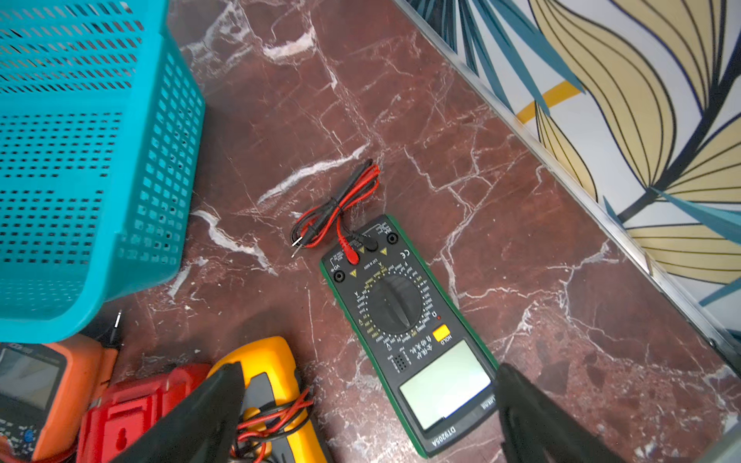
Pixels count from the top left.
Tell me the horizontal and vertical moves to align the end effector with the basket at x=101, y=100. I need it in cm. Positive means right and up.
[-31.1, +7.7]

left shift needed to align gripper with the green meter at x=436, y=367? (yes/no)
no

Would a 3 centimetres advance of the TCP along its approach vector fall short of the green meter? (yes/no)
yes

What distance separates the basket from the camera, in cm?
30.5

